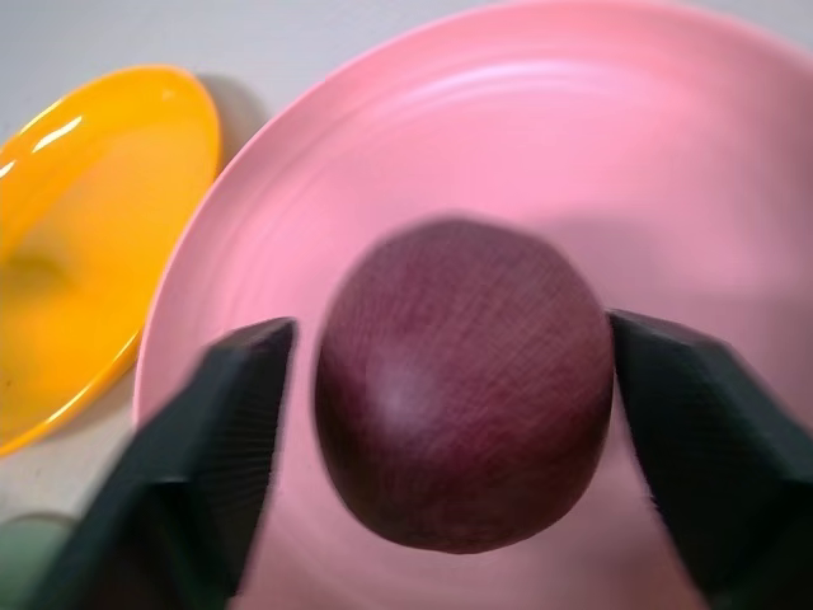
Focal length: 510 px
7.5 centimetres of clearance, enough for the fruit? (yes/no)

yes

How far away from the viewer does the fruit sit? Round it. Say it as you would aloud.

seven centimetres

